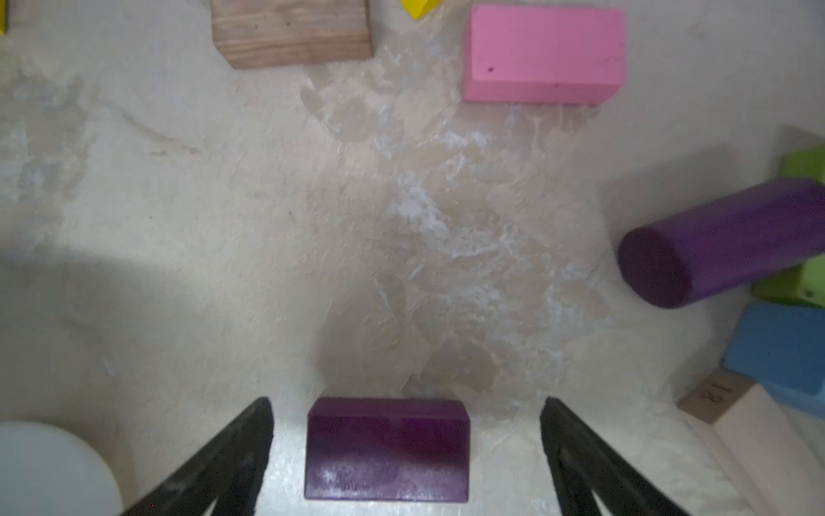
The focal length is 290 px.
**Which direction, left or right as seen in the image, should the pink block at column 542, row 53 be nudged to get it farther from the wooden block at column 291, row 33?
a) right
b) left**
a)

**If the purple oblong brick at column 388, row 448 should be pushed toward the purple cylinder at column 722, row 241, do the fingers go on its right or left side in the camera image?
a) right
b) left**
b)

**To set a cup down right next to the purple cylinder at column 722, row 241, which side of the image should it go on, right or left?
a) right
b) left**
a)

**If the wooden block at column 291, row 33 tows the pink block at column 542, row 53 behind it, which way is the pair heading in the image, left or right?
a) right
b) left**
b)

